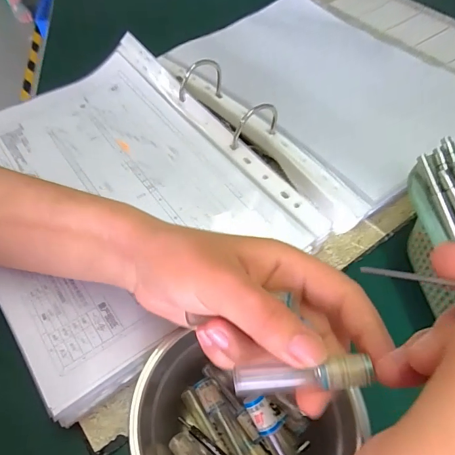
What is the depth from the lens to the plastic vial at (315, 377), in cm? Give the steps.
Opposite edges: (233, 385), (373, 368)
Physical size across the view ≈ 6.0 cm
Size in the image = √((373 − 233)² + (385 − 368)²) = 141 px
Focal length ≈ 380 px
Depth = focal length × physical size ÷ size in the image = 380 × 6.0 ÷ 141 = 16.2 cm
